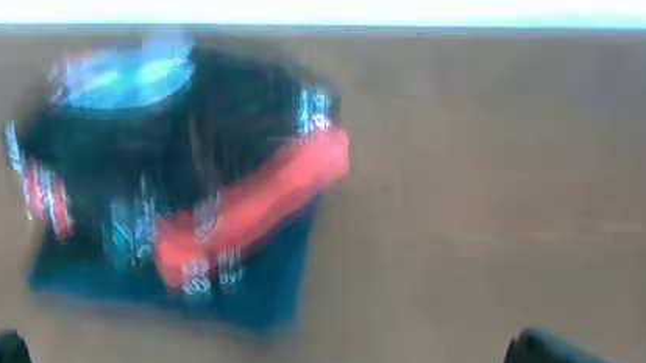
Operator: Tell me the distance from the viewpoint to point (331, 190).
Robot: It's roughly 58.7 centimeters from the lens.
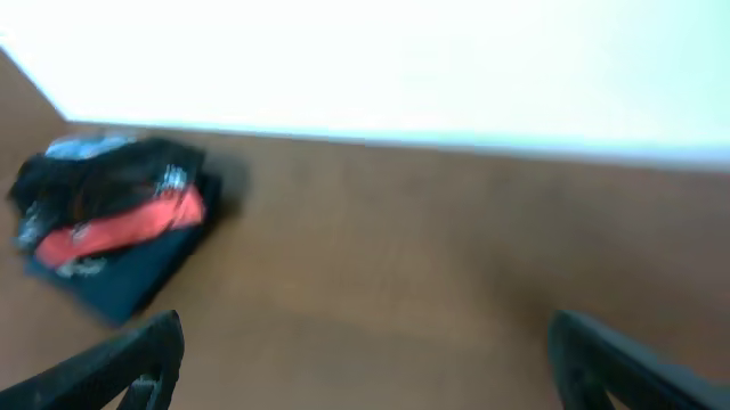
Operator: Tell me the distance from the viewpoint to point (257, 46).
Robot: It's roughly 61.6 centimeters from the lens.
